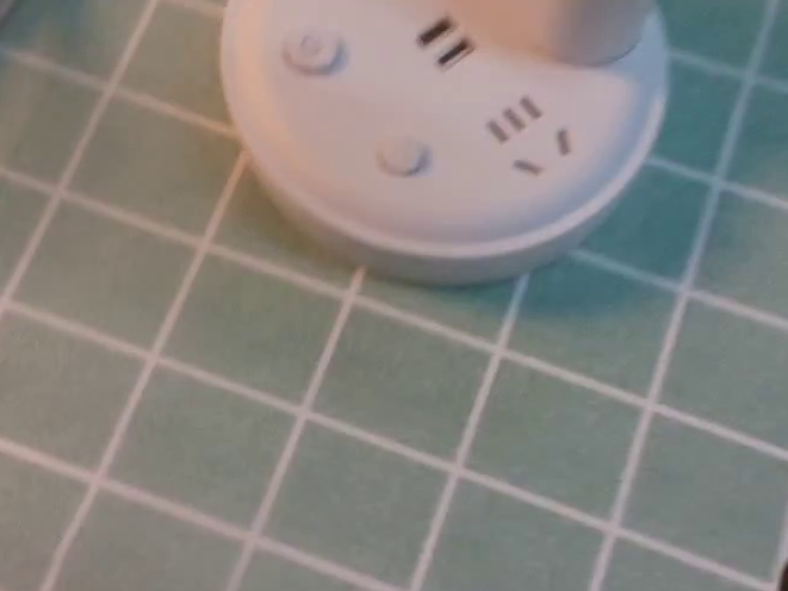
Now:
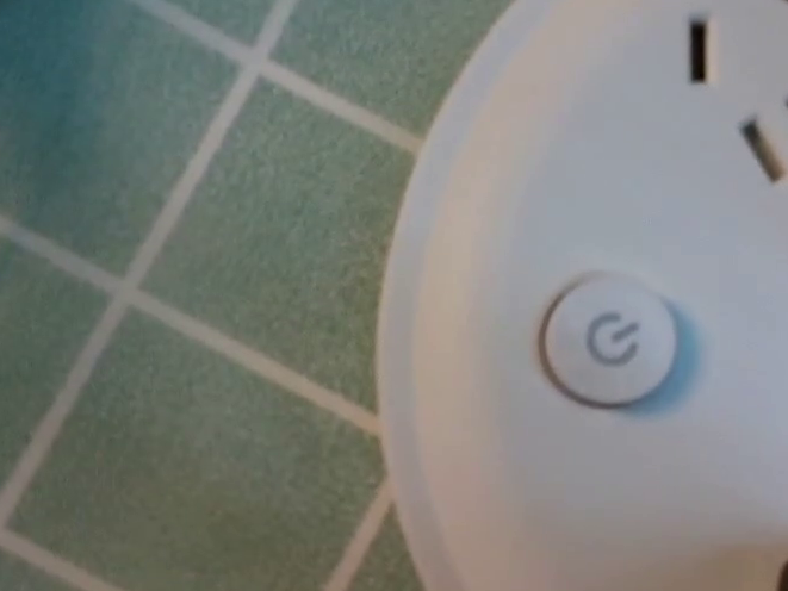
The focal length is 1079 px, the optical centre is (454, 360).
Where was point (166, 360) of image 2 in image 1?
[132, 115]
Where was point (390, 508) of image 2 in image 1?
[242, 168]
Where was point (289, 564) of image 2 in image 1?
[198, 195]
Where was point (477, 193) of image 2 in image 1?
[256, 2]
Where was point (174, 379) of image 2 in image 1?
[137, 122]
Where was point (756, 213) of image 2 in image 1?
out of view
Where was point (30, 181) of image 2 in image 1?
[63, 46]
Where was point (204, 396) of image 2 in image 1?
[151, 128]
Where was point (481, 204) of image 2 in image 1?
[258, 5]
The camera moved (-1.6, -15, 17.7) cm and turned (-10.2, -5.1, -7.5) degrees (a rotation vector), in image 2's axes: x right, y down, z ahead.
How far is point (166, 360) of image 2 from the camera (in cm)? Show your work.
Match in image 1: (132, 115)
Lens distortion: small
Without the rotation = (132, 115) rotated by (10.2, 5.1, 7.5) degrees = (266, -126)
Parallax in y = -126 - 360 = -486 px
Pixels from centre = -126 - 360 = -486 px
Depth = (focal length × move down - pixels from centre × move ahead) / parallax = (1079 × (-15) - (-486) × 17.7) / (-486) = (-16185 - (-8602.2)) / (-486) = -7582.8 / (-486) = 15.6 cm
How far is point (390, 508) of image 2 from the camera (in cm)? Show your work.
Match in image 1: (242, 168)
Lens distortion: small
Without the rotation = (242, 168) rotated by (10.2, 5.1, 7.5) degrees = (373, -56)
Parallax in y = -56 - 508 = -564 px
Pixels from centre = -56 - 360 = -416 px
Depth = (focal length × move down - pixels from centre × move ahead) / parallax = (1079 × (-15) - (-416) × 17.7) / (-564) = (-16185 - (-7363.2)) / (-564) = -8821.8 / (-564) = 15.6 cm
